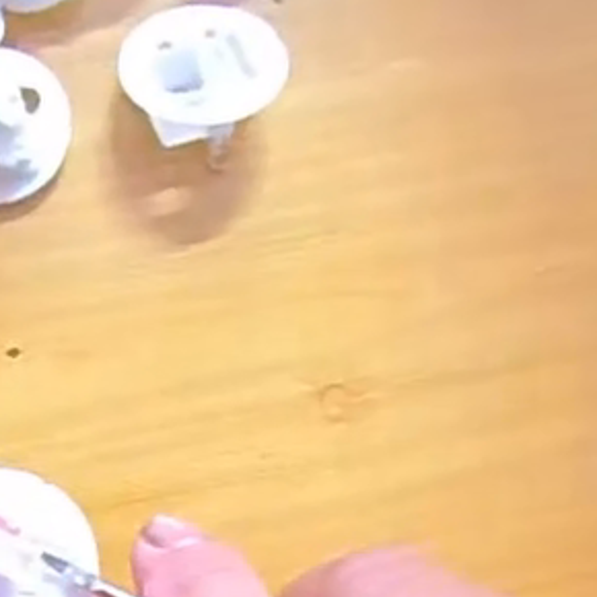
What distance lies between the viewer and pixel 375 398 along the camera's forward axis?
0.289 m

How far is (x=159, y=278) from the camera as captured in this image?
0.284 meters

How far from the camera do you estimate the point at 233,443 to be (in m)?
0.283

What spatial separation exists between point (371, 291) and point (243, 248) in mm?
29

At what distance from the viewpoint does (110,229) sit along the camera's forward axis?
0.283m

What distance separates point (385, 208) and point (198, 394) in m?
0.057

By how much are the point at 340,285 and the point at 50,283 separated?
62 mm

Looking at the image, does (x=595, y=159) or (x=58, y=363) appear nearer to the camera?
(x=58, y=363)

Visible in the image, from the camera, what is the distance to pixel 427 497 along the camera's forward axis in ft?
0.944

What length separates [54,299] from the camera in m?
0.278

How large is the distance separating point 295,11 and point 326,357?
76mm

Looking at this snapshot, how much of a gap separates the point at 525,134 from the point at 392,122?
0.096 ft

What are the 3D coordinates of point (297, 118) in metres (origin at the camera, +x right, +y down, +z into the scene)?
(-0.001, -0.038, 0.296)

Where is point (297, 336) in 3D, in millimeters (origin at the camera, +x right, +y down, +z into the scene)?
(0, 8, 288)

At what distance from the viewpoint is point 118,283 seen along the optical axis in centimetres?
28.2

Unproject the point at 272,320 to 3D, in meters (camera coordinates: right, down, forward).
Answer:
(-0.006, 0.005, 0.288)

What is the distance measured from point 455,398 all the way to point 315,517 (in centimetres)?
4.0

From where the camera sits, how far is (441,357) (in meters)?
0.293

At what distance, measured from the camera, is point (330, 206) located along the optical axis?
0.294 m
